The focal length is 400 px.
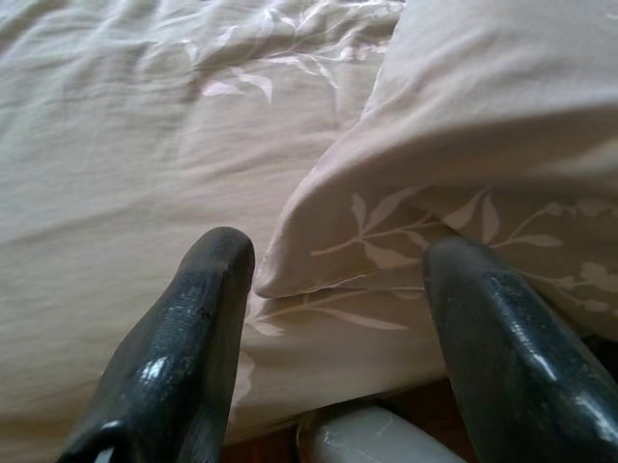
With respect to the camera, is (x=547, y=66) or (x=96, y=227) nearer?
(x=547, y=66)

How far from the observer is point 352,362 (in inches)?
10.21

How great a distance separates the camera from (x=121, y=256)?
0.857 feet

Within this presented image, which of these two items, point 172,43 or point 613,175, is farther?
point 172,43

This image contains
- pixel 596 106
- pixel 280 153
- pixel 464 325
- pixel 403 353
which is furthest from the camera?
pixel 280 153

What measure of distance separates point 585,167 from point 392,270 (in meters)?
0.122

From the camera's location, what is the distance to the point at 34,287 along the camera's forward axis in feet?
0.819

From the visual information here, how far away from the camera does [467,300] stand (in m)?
0.076

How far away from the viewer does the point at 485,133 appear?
0.621 ft

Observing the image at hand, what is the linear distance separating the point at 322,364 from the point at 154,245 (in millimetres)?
139

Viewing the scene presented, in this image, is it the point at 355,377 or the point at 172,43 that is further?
the point at 172,43

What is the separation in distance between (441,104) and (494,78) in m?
0.029

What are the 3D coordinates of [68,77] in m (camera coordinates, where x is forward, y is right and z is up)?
(0.315, -0.197, 0.125)

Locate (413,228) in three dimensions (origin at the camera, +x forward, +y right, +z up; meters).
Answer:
(0.253, 0.068, 0.002)

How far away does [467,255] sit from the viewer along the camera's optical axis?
0.084 metres

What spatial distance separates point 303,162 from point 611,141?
0.188 meters

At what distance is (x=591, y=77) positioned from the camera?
0.189 m

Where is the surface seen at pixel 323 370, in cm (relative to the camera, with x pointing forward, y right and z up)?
(25.8, 1.0, -9.3)

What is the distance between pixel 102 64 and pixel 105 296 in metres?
0.200

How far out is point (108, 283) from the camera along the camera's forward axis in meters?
0.254

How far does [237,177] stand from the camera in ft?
0.947

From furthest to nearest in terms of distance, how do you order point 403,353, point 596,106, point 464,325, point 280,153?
point 280,153 → point 403,353 → point 596,106 → point 464,325

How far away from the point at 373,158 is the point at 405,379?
16.0cm
